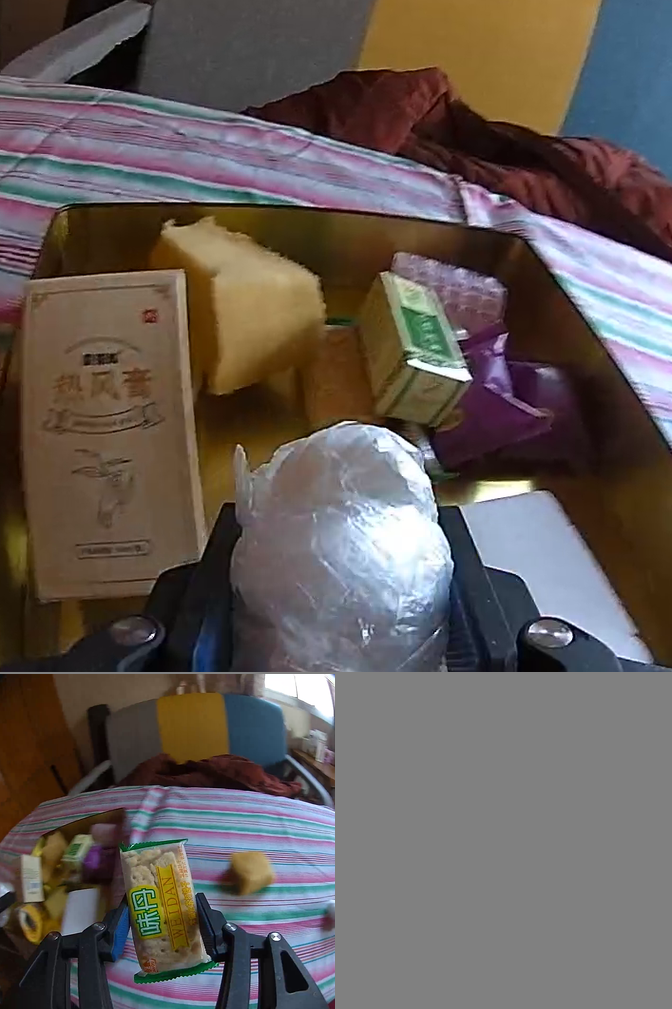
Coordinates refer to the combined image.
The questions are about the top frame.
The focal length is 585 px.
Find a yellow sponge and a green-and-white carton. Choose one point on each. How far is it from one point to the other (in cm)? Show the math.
Yellow sponge: pixel (247, 310), depth ~ 24.0 cm
Green-and-white carton: pixel (414, 357), depth ~ 23.8 cm
Gap across the image ~ 7.1 cm
Depth gap = 24.0 - 23.8 = 0.2 cm
Straight-line distance = sqrt(gap across the image**2 + depth gap**2) = sqrt(7.1**2 + 0.2**2) = 7.1 cm
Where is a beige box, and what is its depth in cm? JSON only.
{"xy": [110, 433], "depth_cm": 15.7}
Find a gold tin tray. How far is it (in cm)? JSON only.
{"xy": [614, 433], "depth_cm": 27.3}
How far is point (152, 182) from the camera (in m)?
0.389
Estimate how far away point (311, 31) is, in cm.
86.4
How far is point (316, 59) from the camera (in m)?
0.892
